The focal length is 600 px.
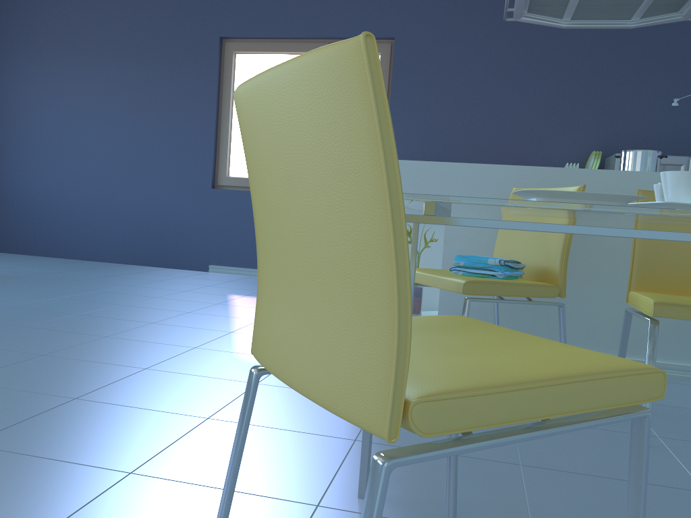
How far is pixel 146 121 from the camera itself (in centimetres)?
517

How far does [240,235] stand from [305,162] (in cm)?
449

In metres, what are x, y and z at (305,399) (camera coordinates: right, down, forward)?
(-0.12, 0.41, 1.76)

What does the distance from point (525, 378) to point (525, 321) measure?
188 centimetres

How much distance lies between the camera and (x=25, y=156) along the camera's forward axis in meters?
5.45

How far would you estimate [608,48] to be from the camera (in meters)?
4.35

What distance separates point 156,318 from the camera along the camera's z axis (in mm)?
2870

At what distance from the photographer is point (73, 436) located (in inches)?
53.6

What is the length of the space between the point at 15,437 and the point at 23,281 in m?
2.78

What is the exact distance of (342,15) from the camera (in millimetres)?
4759

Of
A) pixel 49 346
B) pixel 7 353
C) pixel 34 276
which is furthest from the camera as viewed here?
pixel 34 276

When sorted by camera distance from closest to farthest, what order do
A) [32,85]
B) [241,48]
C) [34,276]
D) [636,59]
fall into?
1. [34,276]
2. [636,59]
3. [241,48]
4. [32,85]

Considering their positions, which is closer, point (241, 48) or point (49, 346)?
point (49, 346)

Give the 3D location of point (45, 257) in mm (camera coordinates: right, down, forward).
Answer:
(-2720, -15, 5426)

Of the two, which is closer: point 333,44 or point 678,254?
point 333,44

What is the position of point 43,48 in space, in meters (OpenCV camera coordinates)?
(-2.70, -1.89, 5.35)

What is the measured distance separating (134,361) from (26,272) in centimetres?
271

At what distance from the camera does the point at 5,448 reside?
50.2 inches

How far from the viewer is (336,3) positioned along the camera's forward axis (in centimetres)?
476

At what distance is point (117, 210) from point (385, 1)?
2877mm

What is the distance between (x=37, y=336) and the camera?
2324mm

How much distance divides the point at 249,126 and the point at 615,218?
3.06ft
